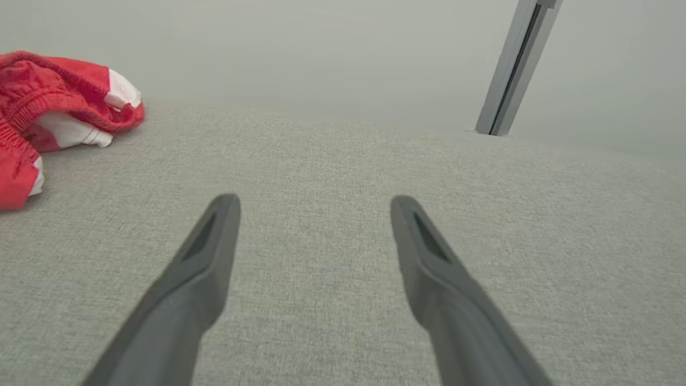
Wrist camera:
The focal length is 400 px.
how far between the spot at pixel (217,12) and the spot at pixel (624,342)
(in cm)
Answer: 68.8 cm.
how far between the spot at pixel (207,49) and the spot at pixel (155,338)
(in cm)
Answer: 71.6 cm.
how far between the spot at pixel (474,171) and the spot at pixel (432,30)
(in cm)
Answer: 39.5 cm.
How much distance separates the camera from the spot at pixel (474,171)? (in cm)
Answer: 35.5 cm.
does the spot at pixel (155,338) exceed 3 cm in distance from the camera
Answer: Yep.
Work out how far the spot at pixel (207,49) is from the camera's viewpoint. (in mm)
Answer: 690 mm.
